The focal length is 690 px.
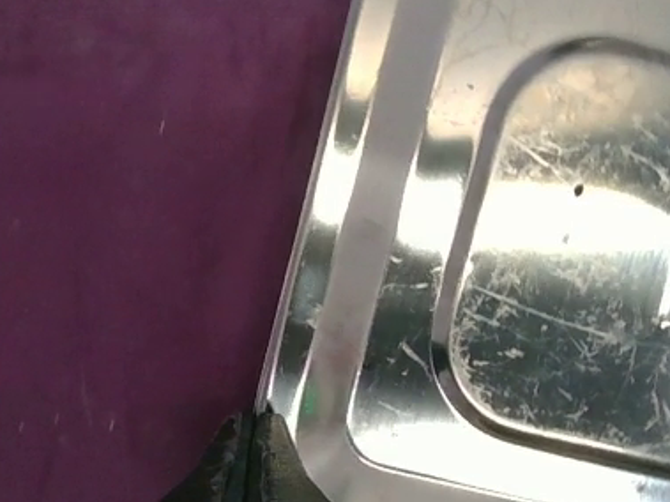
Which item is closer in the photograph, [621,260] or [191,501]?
[191,501]

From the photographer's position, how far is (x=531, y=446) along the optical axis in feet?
0.51

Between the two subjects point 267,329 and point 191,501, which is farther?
point 267,329

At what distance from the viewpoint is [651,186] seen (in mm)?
159

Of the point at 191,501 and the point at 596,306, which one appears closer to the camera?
the point at 191,501

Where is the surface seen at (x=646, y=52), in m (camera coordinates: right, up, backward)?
(0.068, 0.043, -0.158)

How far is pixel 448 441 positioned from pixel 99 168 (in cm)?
9.7

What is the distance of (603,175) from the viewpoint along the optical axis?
0.517 ft

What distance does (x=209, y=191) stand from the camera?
5.83 inches

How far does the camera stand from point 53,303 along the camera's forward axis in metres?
0.14

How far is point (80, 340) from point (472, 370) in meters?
0.09

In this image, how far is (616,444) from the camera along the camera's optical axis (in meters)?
0.16

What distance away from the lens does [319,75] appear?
0.15 meters

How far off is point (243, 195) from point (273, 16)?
3.8cm

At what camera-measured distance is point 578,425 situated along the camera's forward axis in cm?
15.7

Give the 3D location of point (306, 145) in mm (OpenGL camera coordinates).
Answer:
(-6, 22, -151)

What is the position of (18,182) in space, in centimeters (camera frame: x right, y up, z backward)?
(-6.7, 1.4, -14.4)

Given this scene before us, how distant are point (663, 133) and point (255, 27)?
0.09m

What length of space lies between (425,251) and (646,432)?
0.07 meters

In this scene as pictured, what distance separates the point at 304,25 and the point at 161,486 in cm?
10.5

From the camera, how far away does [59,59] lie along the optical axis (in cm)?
14.4
